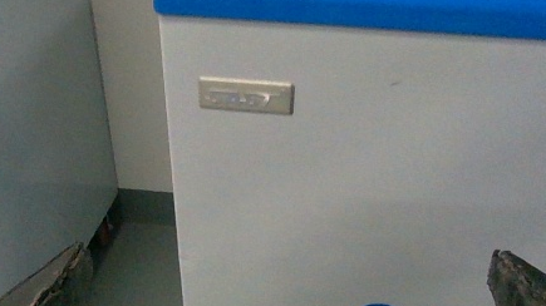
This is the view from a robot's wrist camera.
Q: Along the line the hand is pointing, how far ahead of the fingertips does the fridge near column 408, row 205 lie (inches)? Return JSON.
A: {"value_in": 10}
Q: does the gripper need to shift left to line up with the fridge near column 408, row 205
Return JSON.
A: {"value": false}
